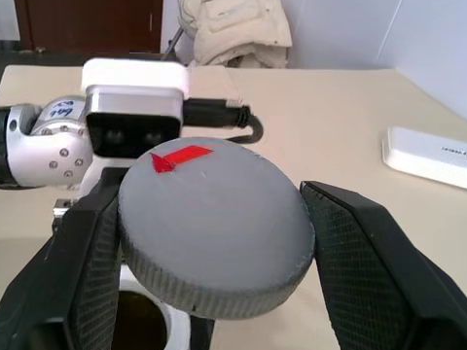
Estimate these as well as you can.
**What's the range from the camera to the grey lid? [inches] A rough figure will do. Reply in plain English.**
From the lens, the grey lid is about 3 inches away.

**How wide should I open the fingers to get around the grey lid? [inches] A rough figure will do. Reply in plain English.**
The width of the grey lid is 2 inches.

